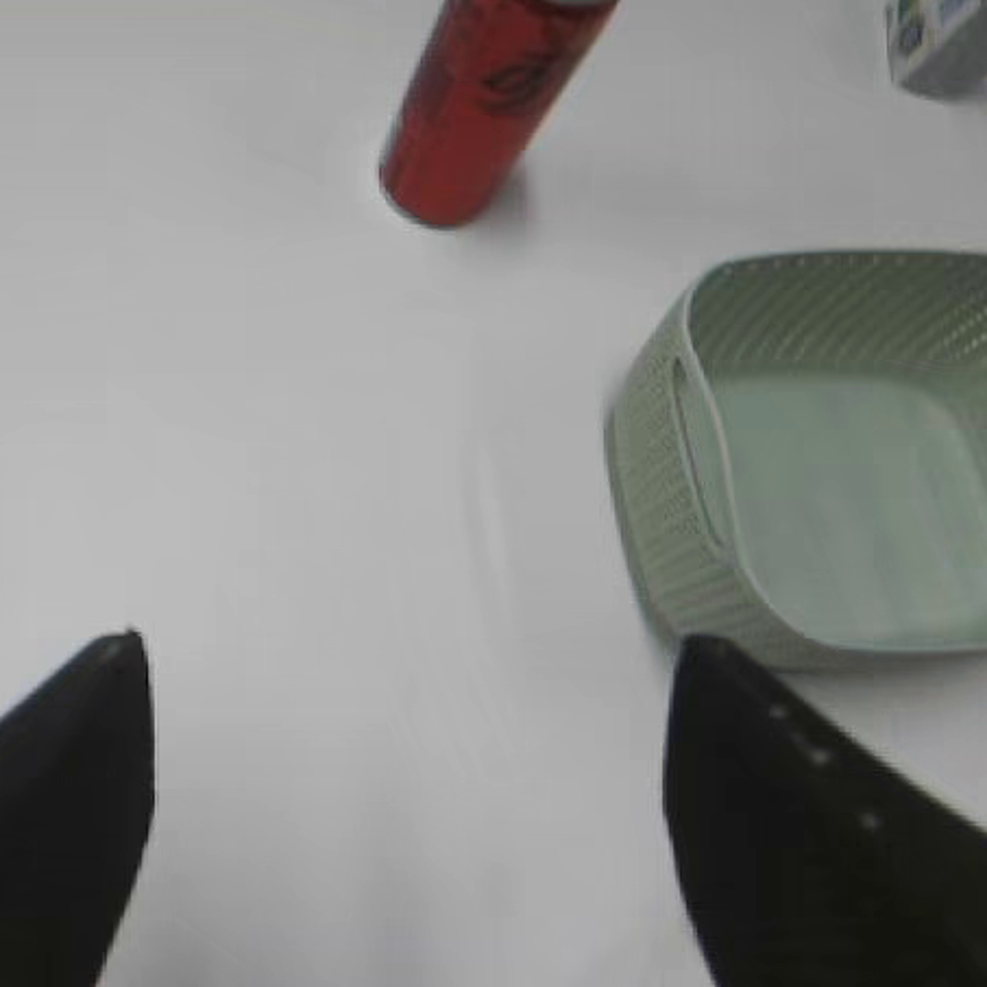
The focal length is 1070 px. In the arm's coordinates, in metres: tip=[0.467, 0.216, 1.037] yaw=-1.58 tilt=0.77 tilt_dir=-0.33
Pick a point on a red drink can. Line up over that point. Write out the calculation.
Red drink can: at (528, 5)
Where the gripper would land: (159, 797)
Error right in the image ≈ 0.086 m
Error up in the image ≈ 0.247 m
Image right, in the arm's axes = (cos(yaw), sin(yaw)) = (cos(-1.58), sin(-1.58)) = (-0.009, -1.000)
Image up, in the arm's axes = (-sin(yaw), cos(yaw)) = (1.000, -0.009)
Move = error right × image right + error up × image up = 0.086 × (-0.009, -1.000) + 0.247 × (1.000, -0.009) = (0.246, -0.088) m
Goal = tip + move = (0.467, 0.216) + (0.246, -0.088) = (0.713, 0.128) m
Length of the move = √(0.246² + (-0.088)²) = 0.261 m
Lined up already (within 0.02 m)? 0.261 ≥ 0.02, so no
